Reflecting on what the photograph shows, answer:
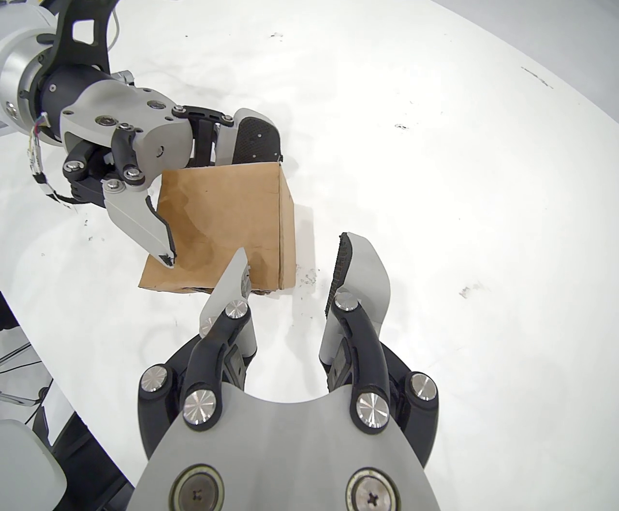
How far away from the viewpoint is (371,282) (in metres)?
0.080

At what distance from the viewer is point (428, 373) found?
186 millimetres

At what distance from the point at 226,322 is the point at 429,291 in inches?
7.17

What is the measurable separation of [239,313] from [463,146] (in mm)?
245

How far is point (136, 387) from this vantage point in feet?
0.752

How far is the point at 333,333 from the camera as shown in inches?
3.29

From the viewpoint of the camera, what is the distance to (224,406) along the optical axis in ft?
0.195

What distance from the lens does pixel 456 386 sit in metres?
0.181

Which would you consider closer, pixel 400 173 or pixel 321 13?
pixel 400 173

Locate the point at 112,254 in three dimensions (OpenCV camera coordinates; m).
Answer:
(-0.190, 0.003, 0.251)

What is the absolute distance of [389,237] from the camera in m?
0.204

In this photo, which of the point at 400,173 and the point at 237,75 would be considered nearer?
the point at 400,173

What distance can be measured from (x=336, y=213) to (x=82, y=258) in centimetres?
27.9

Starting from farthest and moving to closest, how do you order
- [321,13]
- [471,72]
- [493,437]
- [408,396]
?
[321,13] → [471,72] → [493,437] → [408,396]

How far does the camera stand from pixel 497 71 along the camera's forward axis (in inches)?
7.86

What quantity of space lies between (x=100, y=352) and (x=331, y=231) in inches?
10.47

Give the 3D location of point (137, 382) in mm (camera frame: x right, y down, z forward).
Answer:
(-151, 129, 230)

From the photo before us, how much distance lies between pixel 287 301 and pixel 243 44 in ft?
0.946

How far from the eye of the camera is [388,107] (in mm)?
216

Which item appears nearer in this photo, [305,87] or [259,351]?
[259,351]

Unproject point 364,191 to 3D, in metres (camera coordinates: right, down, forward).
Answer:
(0.068, -0.055, 0.212)

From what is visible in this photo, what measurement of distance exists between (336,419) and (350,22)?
1.132 feet

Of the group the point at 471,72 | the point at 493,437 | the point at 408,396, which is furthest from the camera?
the point at 471,72
